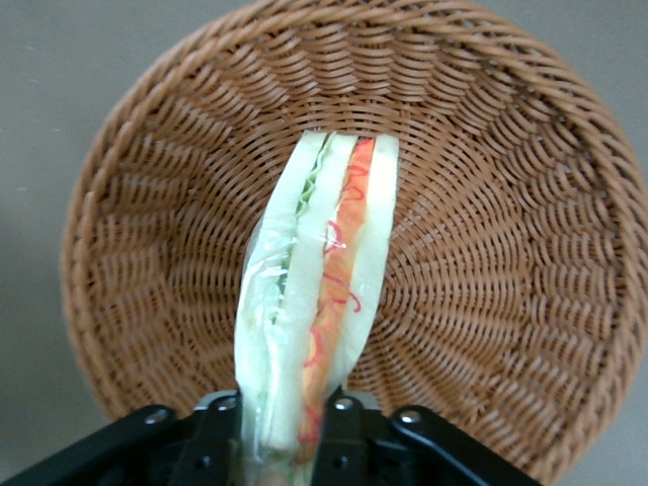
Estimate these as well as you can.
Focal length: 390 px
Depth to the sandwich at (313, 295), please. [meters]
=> It's roughly 0.142m from the lens.
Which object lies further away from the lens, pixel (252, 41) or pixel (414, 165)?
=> pixel (414, 165)
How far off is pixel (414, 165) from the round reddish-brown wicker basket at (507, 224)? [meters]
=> Close to 0.065m.
